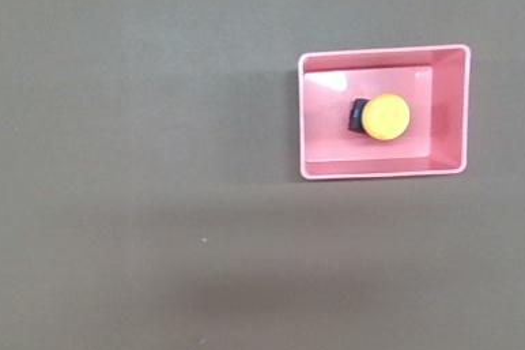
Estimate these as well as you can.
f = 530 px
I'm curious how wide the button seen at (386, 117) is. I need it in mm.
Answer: 41 mm, roughly.
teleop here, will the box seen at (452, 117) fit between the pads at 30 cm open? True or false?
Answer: True
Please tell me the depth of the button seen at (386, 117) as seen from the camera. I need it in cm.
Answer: Maybe 45 cm.
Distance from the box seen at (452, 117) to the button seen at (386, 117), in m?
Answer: My estimate is 0.08 m.
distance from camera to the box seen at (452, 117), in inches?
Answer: It's 19 in away.
